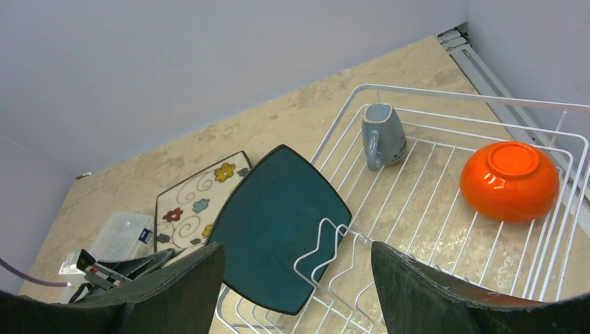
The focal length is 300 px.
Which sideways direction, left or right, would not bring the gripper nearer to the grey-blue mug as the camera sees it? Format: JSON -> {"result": "left"}
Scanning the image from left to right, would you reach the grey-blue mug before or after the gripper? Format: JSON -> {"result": "after"}
